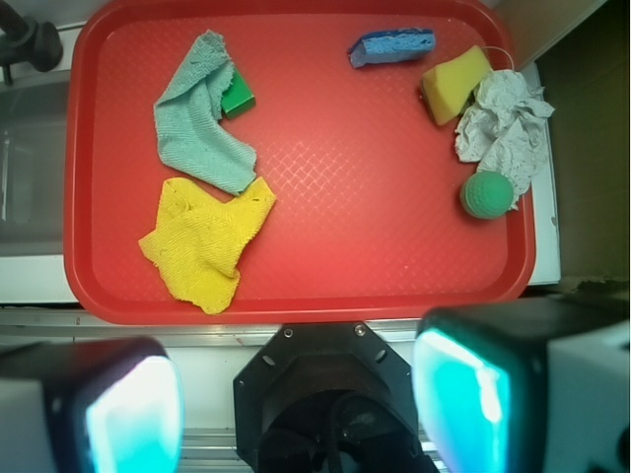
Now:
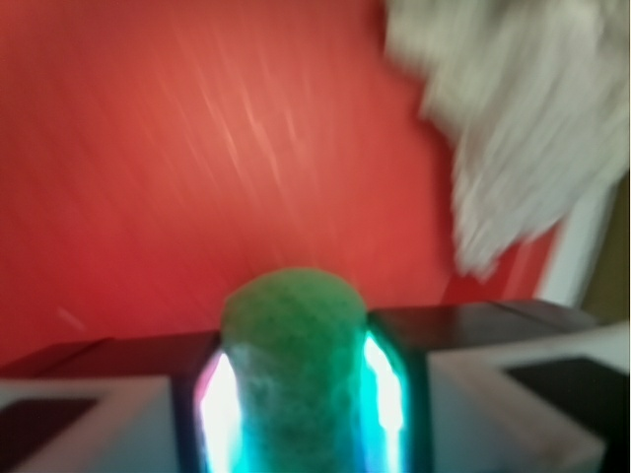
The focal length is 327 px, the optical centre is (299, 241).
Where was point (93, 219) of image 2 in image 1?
[400, 232]
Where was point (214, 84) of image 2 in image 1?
[417, 179]
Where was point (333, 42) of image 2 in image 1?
[445, 149]
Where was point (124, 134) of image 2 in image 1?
[399, 204]
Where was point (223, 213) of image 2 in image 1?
[435, 215]
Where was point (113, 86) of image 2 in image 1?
[391, 192]
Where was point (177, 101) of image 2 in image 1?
[409, 188]
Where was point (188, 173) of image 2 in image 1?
[421, 208]
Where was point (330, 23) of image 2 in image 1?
[442, 143]
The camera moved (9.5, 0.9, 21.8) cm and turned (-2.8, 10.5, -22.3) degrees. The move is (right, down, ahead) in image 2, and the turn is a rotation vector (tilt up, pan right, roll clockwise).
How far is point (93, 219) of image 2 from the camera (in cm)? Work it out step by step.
Match in image 1: (400, 232)
Lens distortion: too large to triangulate
Depth by eye ≈ 9.0 cm
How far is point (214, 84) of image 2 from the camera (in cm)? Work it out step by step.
Match in image 1: (417, 179)
Lens distortion: small
With the camera's turn undone = (417, 179) rotated by (2.8, -10.5, 22.3) degrees = (371, 203)
Shift in x = 371 − 214 = 157 px
Pixels from centre = 371 − 299 = 72 px
Depth = (focal length × move right − pixels from centre × move ahead) ÷ shift = (327 × 9.5 − 72 × 21.8) ÷ 157 = (3106.5 − 1569.6) ÷ 157 = 1536.9 ÷ 157 = 9.8 cm
